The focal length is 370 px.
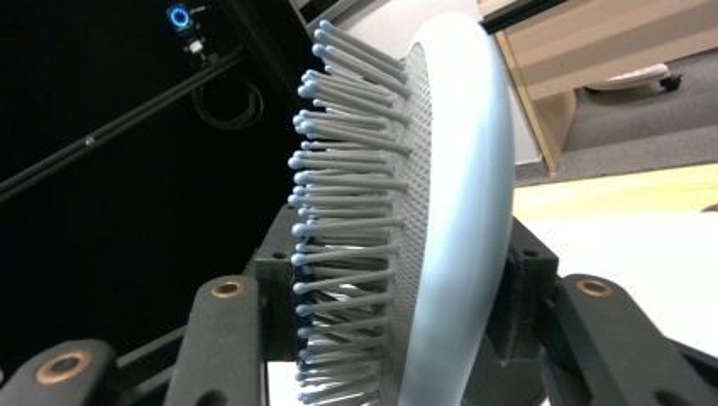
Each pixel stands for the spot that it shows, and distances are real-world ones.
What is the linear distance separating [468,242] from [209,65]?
1524 millimetres

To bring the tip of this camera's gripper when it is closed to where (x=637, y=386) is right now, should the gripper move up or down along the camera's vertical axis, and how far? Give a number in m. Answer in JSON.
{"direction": "down", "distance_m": 0.018}

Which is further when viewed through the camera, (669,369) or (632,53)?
(632,53)

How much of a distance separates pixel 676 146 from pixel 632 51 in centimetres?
39.4

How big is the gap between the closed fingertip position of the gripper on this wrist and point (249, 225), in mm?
1437

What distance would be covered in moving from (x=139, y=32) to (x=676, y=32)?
5.444 feet

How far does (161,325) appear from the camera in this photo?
49.47 inches

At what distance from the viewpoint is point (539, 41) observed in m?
1.210

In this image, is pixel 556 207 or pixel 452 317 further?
pixel 556 207

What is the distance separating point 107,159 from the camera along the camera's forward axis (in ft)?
3.854

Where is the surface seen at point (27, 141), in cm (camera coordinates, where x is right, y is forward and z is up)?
(-93.2, 103.2, 17.4)

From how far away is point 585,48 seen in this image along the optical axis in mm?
1160

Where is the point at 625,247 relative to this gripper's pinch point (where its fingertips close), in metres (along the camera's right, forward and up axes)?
(0.223, 0.204, -0.033)

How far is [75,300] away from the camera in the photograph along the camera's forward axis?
3.644 feet

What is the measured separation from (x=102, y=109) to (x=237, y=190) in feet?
1.681

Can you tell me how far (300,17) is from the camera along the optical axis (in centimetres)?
141.2

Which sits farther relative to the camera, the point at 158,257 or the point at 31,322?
the point at 158,257

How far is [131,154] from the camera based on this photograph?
1.221 meters

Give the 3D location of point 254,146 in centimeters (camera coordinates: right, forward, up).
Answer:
(-42.2, 150.5, 23.1)

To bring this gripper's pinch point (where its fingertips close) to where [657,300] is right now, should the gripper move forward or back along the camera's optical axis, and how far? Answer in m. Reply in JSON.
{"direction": "forward", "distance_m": 0.155}

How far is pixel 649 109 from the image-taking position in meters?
1.479

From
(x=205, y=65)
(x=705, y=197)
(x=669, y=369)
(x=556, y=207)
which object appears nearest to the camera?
(x=669, y=369)

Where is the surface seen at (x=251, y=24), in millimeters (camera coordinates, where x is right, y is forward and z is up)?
(-395, 1356, 661)

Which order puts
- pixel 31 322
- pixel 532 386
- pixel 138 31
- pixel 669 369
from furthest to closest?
pixel 138 31 → pixel 31 322 → pixel 532 386 → pixel 669 369

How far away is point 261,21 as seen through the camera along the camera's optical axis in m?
1.384

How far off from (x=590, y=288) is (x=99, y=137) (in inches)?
53.78

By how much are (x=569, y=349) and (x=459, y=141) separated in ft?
0.142
